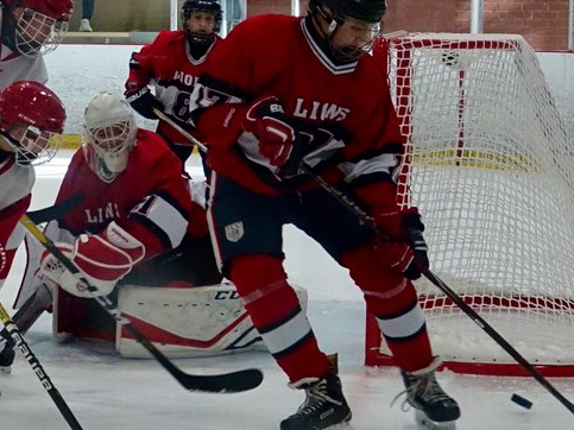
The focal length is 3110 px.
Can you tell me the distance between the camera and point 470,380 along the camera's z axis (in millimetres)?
7384

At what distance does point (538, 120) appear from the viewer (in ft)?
27.5

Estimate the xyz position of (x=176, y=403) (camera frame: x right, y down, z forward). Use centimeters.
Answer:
(-25, 42, 693)

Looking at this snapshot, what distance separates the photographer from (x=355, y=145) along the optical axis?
248 inches

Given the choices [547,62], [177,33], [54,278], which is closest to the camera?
[54,278]

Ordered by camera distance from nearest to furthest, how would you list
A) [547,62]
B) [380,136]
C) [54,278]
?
1. [380,136]
2. [54,278]
3. [547,62]

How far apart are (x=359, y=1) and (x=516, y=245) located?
2.41m

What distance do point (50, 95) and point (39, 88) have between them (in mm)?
39

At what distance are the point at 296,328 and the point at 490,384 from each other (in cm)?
127

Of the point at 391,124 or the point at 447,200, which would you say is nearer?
the point at 391,124

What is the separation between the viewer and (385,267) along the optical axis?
630 cm

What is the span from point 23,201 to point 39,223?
156 centimetres

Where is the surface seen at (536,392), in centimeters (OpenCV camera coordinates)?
(57, 41, 717)

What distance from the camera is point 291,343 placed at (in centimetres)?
617

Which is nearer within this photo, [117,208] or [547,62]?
[117,208]

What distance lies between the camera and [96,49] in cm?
1876

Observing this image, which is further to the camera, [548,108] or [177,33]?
[177,33]

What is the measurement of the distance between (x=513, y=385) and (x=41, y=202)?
657 cm

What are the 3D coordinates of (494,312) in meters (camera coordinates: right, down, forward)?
(0.56, 0.26, 8.32)

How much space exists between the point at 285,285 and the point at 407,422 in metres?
0.67

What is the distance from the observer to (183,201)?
7.73 metres

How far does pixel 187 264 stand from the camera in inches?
315

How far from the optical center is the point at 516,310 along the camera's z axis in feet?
26.9
